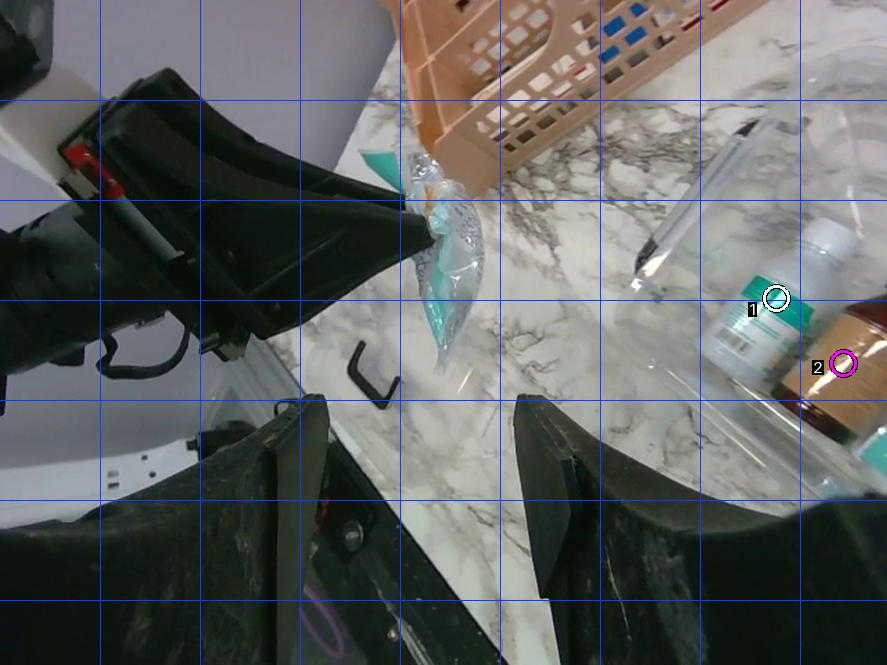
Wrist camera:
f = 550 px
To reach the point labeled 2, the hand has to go right.
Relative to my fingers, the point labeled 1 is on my right.
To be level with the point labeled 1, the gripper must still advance 12.3 centimetres.
